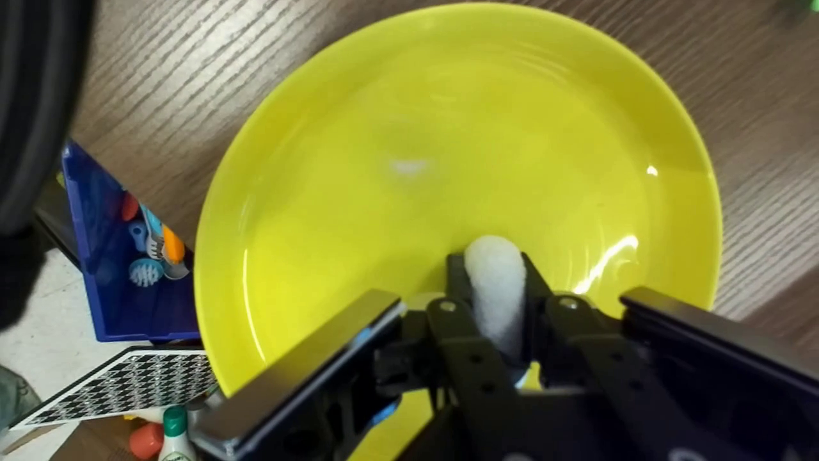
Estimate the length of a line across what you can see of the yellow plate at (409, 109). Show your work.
True size ≈ 16.4 cm
Opposite edges: (198, 223), (699, 135)
Apparent size = √((699 - 198)² + (223 - 135)²) = 509 px
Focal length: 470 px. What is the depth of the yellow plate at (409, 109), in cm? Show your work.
Depth = focal length · true size / apparent size = 470 · 16.4 / 509 = 15.1 cm
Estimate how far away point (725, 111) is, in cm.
18.1
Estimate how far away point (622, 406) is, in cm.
8.3
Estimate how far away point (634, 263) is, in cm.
18.4
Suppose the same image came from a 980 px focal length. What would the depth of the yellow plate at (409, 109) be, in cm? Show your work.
Depth = focal length · true size / apparent size = 980 · 16.4 / 509 = 31.6 cm
